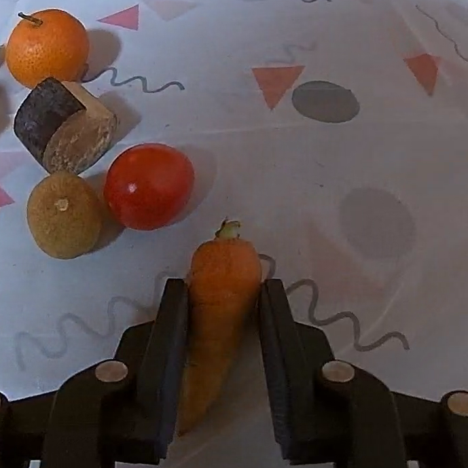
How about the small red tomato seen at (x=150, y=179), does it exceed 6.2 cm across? no
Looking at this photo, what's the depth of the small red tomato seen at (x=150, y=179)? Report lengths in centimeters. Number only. 12.9
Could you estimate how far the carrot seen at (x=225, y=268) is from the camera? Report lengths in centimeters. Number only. 11.5
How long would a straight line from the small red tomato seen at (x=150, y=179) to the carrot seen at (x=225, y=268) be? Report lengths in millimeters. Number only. 37
